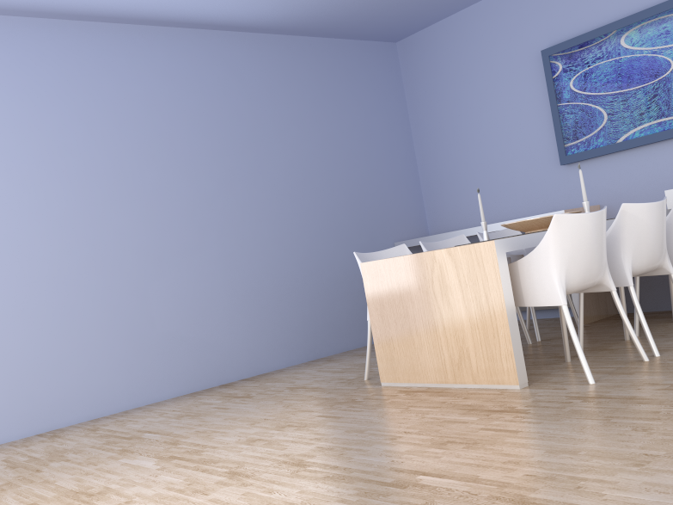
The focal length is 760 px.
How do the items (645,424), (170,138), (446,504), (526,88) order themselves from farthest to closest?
(526,88) > (170,138) > (645,424) > (446,504)

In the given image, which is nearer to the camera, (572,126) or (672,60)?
(672,60)

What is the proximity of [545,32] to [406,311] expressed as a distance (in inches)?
118

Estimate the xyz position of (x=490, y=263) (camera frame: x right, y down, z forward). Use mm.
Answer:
(738, 54, 3643)

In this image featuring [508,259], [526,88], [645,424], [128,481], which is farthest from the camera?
[526,88]

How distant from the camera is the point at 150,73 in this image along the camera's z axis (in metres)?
5.62

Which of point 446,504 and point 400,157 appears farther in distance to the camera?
point 400,157

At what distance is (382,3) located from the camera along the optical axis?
6.05 metres

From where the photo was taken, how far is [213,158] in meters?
5.85

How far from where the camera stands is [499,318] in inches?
143

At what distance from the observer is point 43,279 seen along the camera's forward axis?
4.96 m

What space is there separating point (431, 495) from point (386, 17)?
16.2 ft

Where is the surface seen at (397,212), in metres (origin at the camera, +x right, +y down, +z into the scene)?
(0.56, -0.36, 6.96)

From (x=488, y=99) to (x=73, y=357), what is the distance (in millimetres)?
3879

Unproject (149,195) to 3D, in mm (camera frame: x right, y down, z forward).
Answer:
(-1340, -405, 5488)

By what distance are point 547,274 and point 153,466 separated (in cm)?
200

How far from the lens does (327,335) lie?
20.7 feet

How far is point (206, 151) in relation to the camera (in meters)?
5.82

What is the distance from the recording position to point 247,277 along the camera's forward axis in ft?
19.4

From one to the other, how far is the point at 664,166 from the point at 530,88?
1.30m

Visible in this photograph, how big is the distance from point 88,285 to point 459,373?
104 inches

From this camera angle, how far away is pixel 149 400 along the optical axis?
5303 millimetres

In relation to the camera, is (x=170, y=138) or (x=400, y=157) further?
(x=400, y=157)
